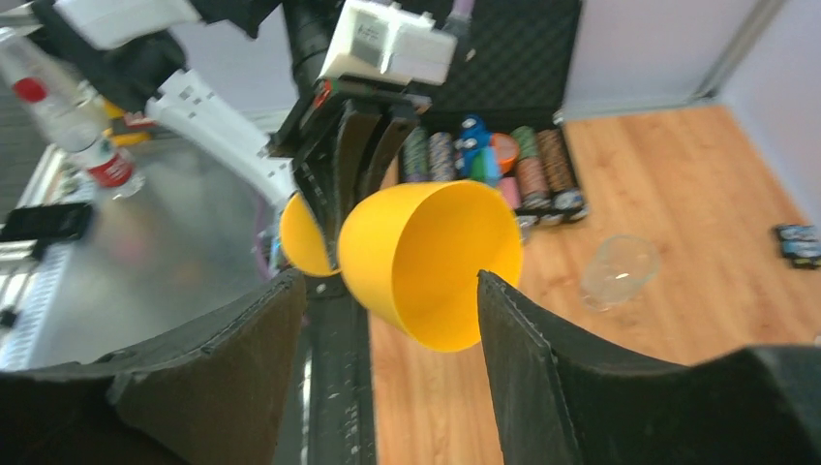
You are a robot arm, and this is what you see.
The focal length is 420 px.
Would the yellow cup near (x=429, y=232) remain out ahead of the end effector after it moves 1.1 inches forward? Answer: Yes.
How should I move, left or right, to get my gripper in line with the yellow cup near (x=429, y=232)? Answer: To line up with the yellow cup near (x=429, y=232), the gripper must shift right.
